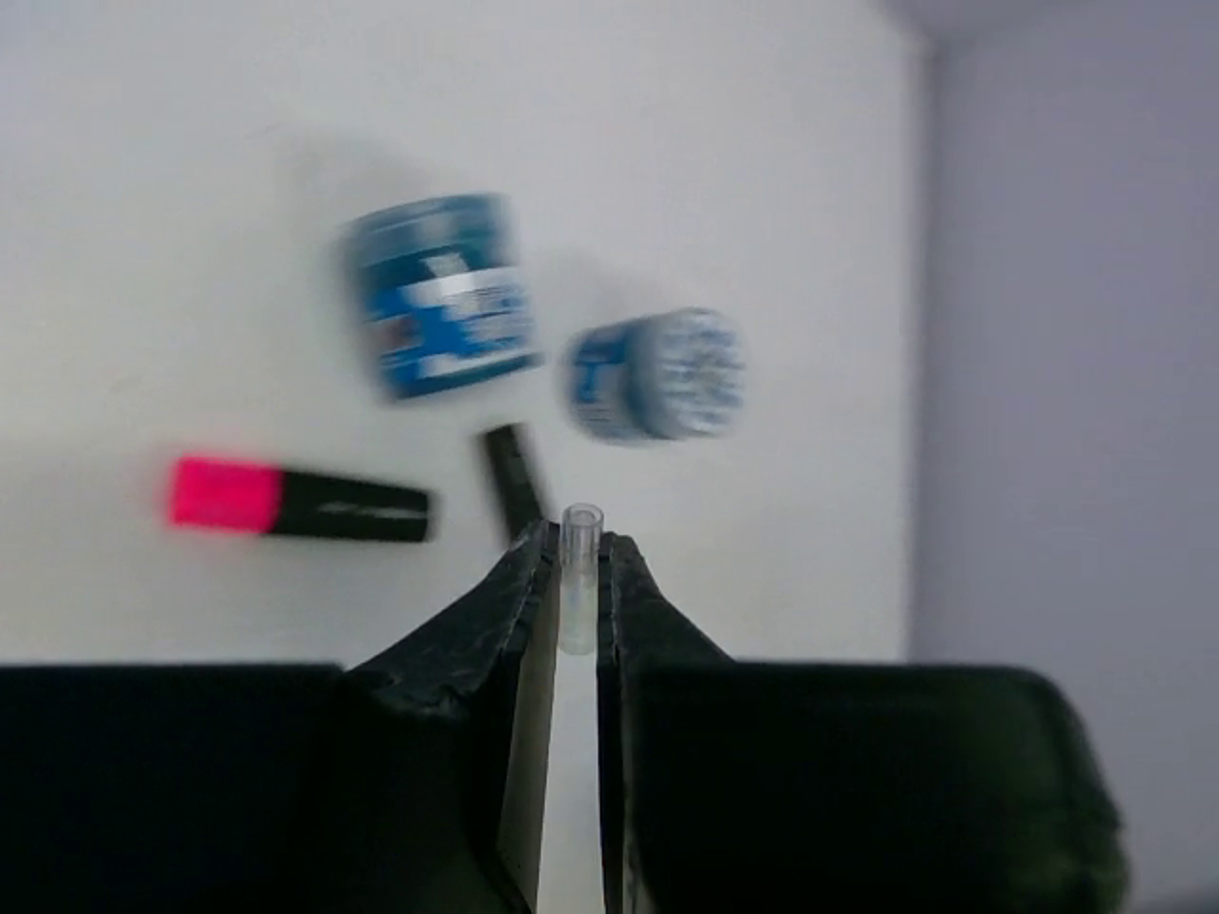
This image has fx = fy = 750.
How long is the pink-ended marker physically? Give it in cm.
10.2 centimeters.
For a 1.5 centimeters opening, is the pink-ended marker narrow enough? True or false?
False.
